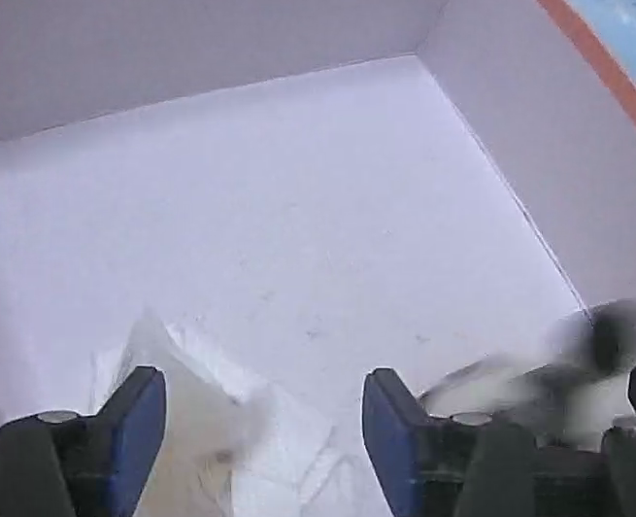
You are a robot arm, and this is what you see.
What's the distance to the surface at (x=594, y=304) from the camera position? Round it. 15 inches
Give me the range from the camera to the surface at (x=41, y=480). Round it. 3 inches
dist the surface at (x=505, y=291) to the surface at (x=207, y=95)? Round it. 8 inches
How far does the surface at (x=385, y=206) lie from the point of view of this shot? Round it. 15 inches
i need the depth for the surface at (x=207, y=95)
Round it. 16 inches
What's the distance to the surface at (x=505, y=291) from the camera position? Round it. 15 inches
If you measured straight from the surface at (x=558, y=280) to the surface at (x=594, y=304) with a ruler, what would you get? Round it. 1 inch
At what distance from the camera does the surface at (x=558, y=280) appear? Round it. 16 inches
